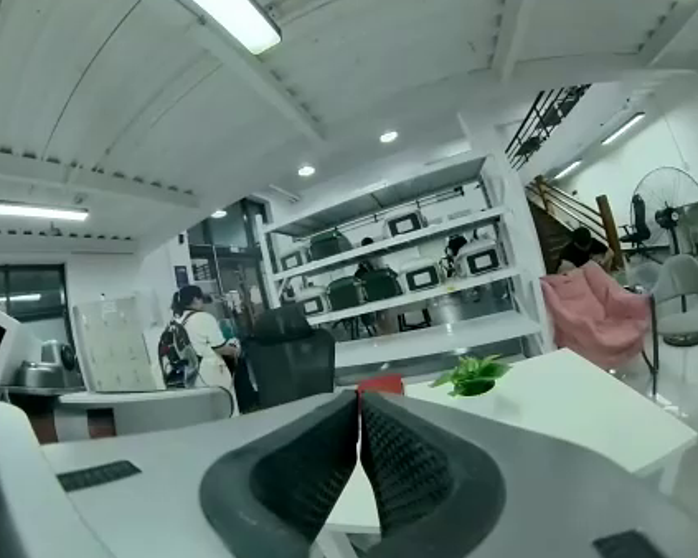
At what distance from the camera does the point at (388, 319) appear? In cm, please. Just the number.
351.5

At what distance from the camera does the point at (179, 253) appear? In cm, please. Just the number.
449.8

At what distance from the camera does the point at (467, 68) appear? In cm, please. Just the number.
182.2

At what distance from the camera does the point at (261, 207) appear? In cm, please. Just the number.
695.9

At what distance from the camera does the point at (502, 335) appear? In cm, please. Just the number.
153.4

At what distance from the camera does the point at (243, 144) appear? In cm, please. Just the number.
233.0

